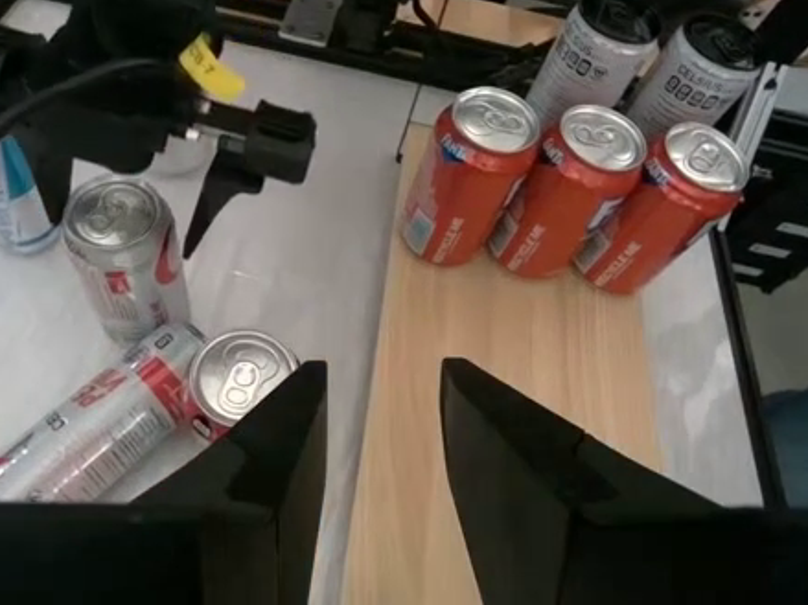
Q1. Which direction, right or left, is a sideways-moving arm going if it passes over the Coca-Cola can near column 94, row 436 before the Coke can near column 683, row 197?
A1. Right.

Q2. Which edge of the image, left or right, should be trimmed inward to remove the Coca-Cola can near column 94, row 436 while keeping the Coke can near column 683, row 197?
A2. Left.

